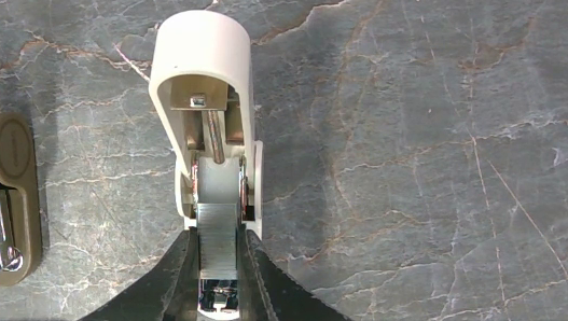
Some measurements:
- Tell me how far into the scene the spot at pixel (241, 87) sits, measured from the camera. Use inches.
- Its depth is about 4.2 inches.
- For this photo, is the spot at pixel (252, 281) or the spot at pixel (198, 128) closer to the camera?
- The spot at pixel (252, 281), I think.
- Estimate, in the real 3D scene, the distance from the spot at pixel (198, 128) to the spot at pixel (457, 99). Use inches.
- The distance is about 3.6 inches.
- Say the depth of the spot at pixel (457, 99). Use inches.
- 6.6 inches, roughly.
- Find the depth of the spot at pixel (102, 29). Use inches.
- Somewhere near 6.3 inches.
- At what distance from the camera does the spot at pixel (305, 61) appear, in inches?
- 6.5 inches, roughly.
